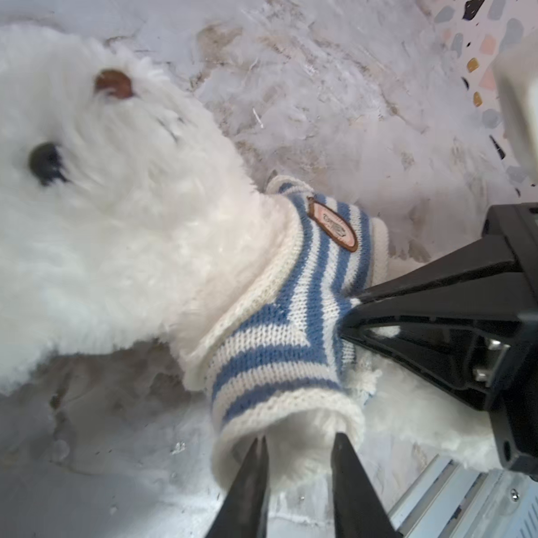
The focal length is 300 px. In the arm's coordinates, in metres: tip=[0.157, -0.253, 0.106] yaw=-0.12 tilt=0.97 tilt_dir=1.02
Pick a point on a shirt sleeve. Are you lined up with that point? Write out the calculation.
Shirt sleeve: pixel (284, 372)
Where the gripper would land if lowered straight down: (277, 454)
Gap right in the picture ≈ -0.001 m
Gap up in the picture ≈ 0.025 m
Picture right, in the arm's axes = (cos(yaw), sin(yaw)) = (cos(-0.12), sin(-0.12)) = (0.993, -0.120)
Picture up, in the arm's axes = (-sin(yaw), cos(yaw)) = (0.120, 0.993)
Move = gap right × picture right + gap up × picture up = -0.001 × (0.993, -0.120) + 0.025 × (0.120, 0.993) = (0.002, 0.025) m
Target = tip + move = (0.157, -0.253) + (0.002, 0.025) = (0.159, -0.228) m
Length of the move = √(0.002² + 0.025²) = 0.025 m
Lined up (within 0.02 m)? 0.025 ≥ 0.02, so no
